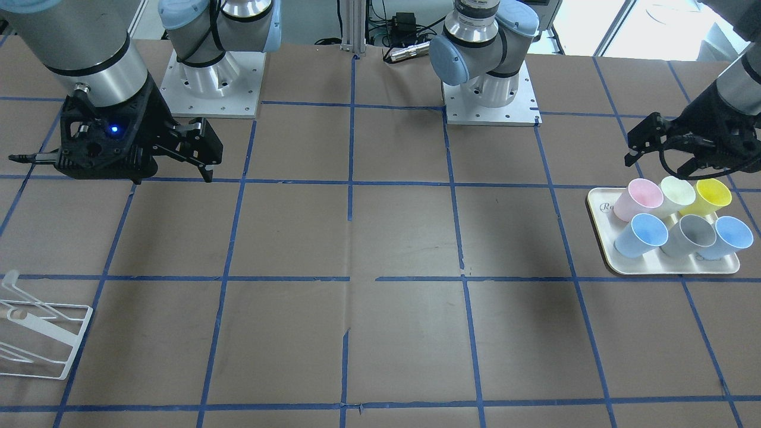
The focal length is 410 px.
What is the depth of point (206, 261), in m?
0.860
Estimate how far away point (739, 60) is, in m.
0.502
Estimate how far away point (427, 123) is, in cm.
107.7
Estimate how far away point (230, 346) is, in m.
0.775
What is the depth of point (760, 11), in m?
0.450
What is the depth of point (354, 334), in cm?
79.7
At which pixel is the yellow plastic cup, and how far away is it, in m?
(711, 196), 0.937 m
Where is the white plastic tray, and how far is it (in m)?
(602, 202), 0.972 m
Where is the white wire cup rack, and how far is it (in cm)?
(38, 339), 76.6 cm
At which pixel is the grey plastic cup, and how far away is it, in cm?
(691, 235), 88.6 cm
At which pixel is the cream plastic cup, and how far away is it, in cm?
(676, 193), 93.7 cm
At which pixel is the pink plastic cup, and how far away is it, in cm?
(640, 196), 93.4 cm
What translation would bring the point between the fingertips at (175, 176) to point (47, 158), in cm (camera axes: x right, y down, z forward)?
-2.9, 0.0, -17.7
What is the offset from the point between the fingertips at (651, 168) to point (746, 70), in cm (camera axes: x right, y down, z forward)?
-1.6, -9.2, -19.5
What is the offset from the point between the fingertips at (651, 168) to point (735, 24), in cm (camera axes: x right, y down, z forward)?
-3.3, -14.4, -20.1
